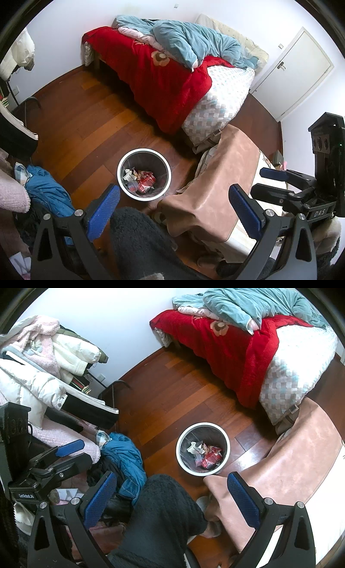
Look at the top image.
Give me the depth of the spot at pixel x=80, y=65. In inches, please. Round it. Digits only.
41
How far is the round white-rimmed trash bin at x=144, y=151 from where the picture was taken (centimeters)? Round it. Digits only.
64
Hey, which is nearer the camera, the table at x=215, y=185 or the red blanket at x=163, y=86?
table
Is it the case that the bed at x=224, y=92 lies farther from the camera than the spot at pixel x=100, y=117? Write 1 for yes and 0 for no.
0
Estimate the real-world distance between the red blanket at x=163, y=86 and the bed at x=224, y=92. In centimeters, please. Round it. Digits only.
38
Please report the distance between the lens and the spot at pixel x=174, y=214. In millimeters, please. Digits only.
484
